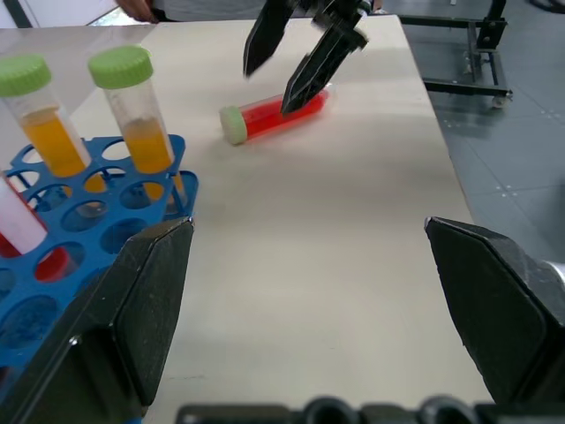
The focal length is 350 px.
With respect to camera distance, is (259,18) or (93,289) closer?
(93,289)

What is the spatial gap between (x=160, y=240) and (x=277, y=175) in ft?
0.762

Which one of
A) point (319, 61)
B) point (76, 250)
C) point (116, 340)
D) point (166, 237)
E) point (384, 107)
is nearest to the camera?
point (116, 340)

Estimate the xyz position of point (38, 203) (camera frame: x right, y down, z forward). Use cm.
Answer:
(-16.7, -0.6, 23.5)

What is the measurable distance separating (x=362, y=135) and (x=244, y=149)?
0.115 metres

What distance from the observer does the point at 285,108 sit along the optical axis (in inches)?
11.35

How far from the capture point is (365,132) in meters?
0.346

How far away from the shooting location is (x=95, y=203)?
0.727ft

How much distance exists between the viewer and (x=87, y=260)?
0.603 feet

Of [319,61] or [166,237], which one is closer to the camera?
[166,237]

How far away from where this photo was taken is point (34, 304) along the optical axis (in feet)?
0.566

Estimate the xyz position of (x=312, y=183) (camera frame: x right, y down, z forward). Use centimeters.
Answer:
(2.5, -2.5, 29.5)

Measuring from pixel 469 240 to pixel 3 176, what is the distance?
202 mm

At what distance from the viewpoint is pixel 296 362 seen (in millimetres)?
192

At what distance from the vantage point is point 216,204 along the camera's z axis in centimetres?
28.4

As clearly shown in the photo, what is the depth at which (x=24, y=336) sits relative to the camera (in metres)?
0.166

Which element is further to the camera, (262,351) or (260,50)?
(260,50)

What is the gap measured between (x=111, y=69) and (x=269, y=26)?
0.131m

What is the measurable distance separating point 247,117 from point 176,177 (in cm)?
10.8

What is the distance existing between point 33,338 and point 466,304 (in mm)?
189

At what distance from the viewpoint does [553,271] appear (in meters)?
0.067

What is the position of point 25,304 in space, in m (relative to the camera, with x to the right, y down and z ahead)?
(-0.128, 0.045, 0.171)

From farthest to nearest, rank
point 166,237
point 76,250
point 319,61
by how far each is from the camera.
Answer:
point 319,61 → point 76,250 → point 166,237
